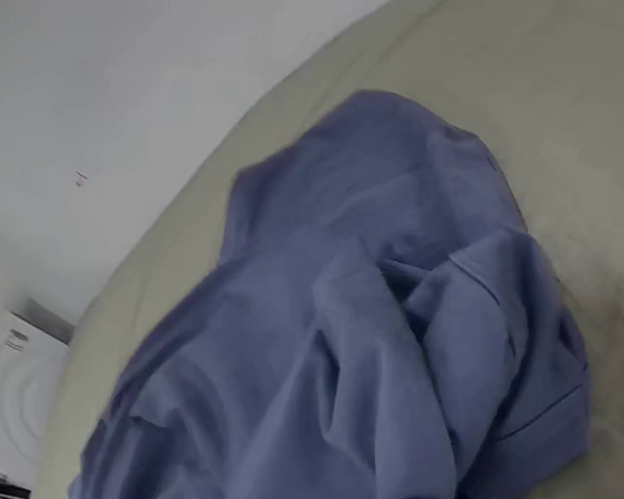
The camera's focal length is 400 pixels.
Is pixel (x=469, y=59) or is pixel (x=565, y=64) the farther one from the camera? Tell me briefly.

Farther: pixel (x=469, y=59)

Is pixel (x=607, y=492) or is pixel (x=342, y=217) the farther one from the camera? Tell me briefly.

Farther: pixel (x=342, y=217)

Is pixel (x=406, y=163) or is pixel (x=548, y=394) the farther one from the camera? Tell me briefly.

Farther: pixel (x=406, y=163)

